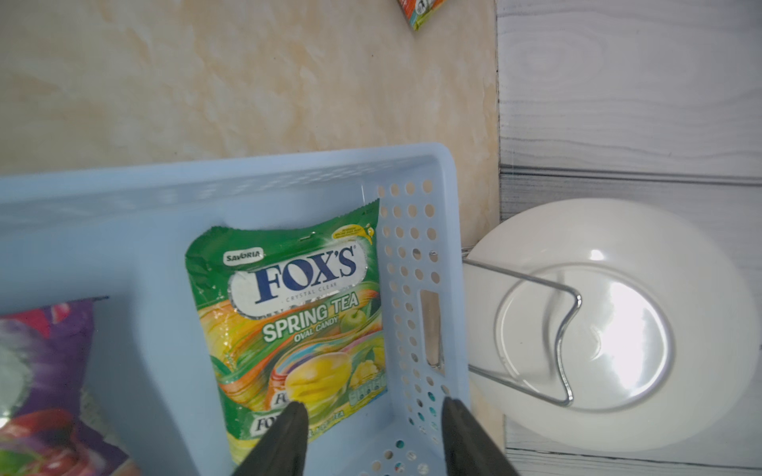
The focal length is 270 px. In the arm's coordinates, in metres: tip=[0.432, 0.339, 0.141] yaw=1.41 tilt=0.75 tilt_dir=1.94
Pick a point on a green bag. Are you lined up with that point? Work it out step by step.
Green bag: pixel (288, 321)
Going straight down, the gripper lands at: (285, 325)
Gap right in the image ~ 0.003 m
Gap up in the image ~ 0.002 m
Image right, in the arm's axes = (cos(yaw), sin(yaw)) = (cos(1.41), sin(1.41)) = (0.160, 0.987)
Image up, in the arm's axes = (-sin(yaw), cos(yaw)) = (-0.987, 0.160)
Move = gap right * image right + gap up * image up = 0.003 * (0.160, 0.987) + 0.002 * (-0.987, 0.160) = (-0.001, 0.003) m
Target = tip + move = (0.432, 0.339) + (-0.001, 0.003) = (0.431, 0.342) m
Length of the move = sqrt((-0.001)**2 + 0.003**2) = 0.003 m
Lined up (within 0.02 m)? 0.003 < 0.02, so yes
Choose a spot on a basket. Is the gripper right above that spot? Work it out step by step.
Basket: pixel (206, 173)
Going straight down, the gripper lands at: (285, 325)
Gap right in the image ~ -0.044 m
Gap up in the image ~ 0.075 m
Image right, in the arm's axes = (cos(yaw), sin(yaw)) = (cos(1.41), sin(1.41)) = (0.160, 0.987)
Image up, in the arm's axes = (-sin(yaw), cos(yaw)) = (-0.987, 0.160)
Move = gap right * image right + gap up * image up = -0.044 * (0.160, 0.987) + 0.075 * (-0.987, 0.160) = (-0.081, -0.031) m
Target = tip + move = (0.432, 0.339) + (-0.081, -0.031) = (0.351, 0.308) m
Length of the move = sqrt((-0.081)**2 + (-0.031)**2) = 0.087 m
Lined up (within 0.02 m)? 0.087 >= 0.02, so no
